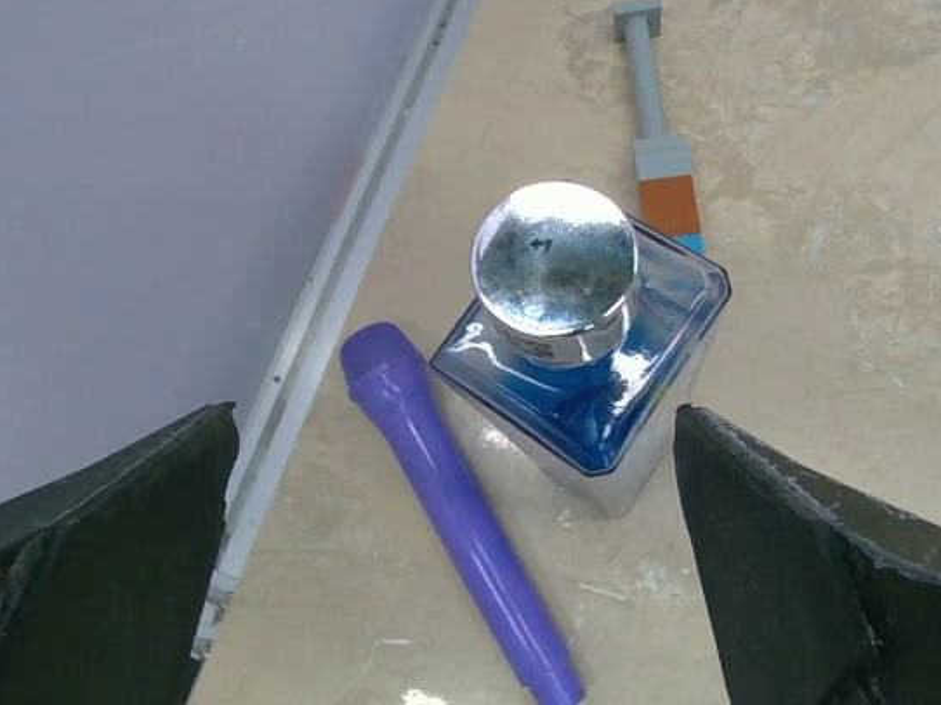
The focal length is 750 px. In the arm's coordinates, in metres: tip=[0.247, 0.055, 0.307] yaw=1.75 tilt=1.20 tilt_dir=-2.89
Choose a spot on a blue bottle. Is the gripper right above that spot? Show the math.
Blue bottle: pixel (572, 349)
Spot straight below the gripper: (564, 516)
Offset right in the image ~ 0.024 m
Offset up in the image ~ 0.012 m
Image right, in the arm's axes = (cos(yaw), sin(yaw)) = (cos(1.75), sin(1.75)) = (-0.178, 0.984)
Image up, in the arm's axes = (-sin(yaw), cos(yaw)) = (-0.984, -0.178)
Move = offset right * image right + offset up * image up = 0.024 * (-0.178, 0.984) + 0.012 * (-0.984, -0.178) = (-0.016, 0.021) m
Target = tip + move = (0.247, 0.055) + (-0.016, 0.021) = (0.231, 0.076) m
Length of the move = sqrt((-0.016)**2 + 0.021**2) = 0.026 m
Lined up (within 0.02 m)? 0.026 >= 0.02, so no
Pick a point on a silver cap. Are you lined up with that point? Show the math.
Silver cap: pixel (556, 237)
Spot straight below the gripper: (564, 516)
Offset right in the image ~ 0.022 m
Offset up in the image ~ 0.033 m
Image right, in the arm's axes = (cos(yaw), sin(yaw)) = (cos(1.75), sin(1.75)) = (-0.178, 0.984)
Image up, in the arm's axes = (-sin(yaw), cos(yaw)) = (-0.984, -0.178)
Move = offset right * image right + offset up * image up = 0.022 * (-0.178, 0.984) + 0.033 * (-0.984, -0.178) = (-0.036, 0.016) m
Target = tip + move = (0.247, 0.055) + (-0.036, 0.016) = (0.211, 0.071) m
Length of the move = sqrt((-0.036)**2 + 0.016**2) = 0.039 m
Lined up (within 0.02 m)? 0.039 >= 0.02, so no
